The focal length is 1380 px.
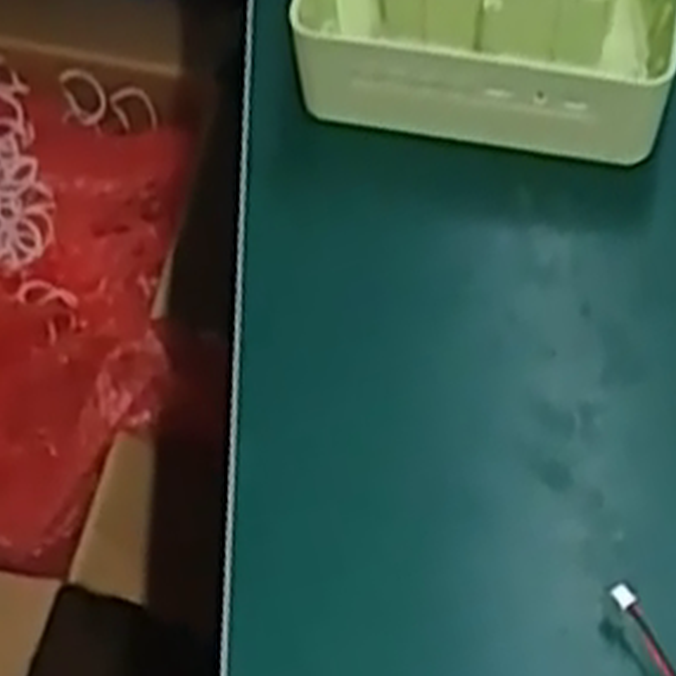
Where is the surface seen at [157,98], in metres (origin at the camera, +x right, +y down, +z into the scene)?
(-0.138, -0.183, 1.087)

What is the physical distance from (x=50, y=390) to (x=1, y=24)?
324 mm

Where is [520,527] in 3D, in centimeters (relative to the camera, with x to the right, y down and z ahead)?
(6.2, 6.5, 46.4)

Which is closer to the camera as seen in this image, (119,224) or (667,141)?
(667,141)

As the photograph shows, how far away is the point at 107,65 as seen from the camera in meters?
1.075

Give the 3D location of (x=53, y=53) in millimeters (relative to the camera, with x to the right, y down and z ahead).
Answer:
(-214, -214, 1079)

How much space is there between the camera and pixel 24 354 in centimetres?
95.7

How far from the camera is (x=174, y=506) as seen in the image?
34.72 inches

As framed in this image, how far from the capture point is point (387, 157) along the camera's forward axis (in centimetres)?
54.3

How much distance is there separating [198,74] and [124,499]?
0.334 m

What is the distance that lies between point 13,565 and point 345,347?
0.468 m

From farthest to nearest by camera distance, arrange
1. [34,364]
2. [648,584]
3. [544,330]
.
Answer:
[34,364] → [544,330] → [648,584]

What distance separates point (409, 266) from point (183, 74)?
57.1cm

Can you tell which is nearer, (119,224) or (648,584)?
(648,584)

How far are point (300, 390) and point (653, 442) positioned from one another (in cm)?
12.9

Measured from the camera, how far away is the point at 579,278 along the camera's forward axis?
51.2 cm

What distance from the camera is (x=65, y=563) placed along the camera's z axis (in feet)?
2.979

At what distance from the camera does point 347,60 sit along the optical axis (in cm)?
51.3

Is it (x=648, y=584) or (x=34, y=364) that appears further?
(x=34, y=364)

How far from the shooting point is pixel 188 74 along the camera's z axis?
1.043 metres

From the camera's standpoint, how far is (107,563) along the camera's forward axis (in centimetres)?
87.8

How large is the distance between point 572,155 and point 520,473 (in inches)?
5.21

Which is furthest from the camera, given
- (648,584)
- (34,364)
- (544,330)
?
(34,364)
